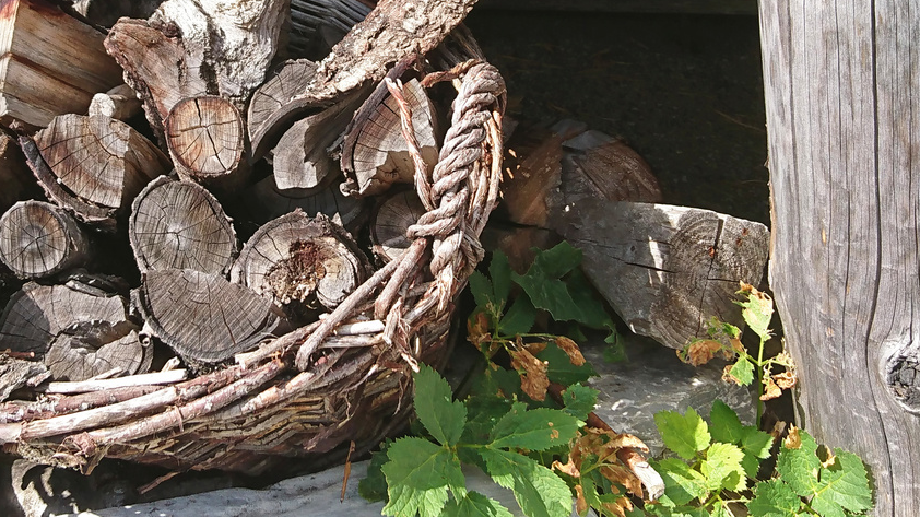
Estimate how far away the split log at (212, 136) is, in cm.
248.8
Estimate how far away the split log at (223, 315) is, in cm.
232.2
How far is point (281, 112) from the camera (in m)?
2.549
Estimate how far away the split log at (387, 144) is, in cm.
247.3
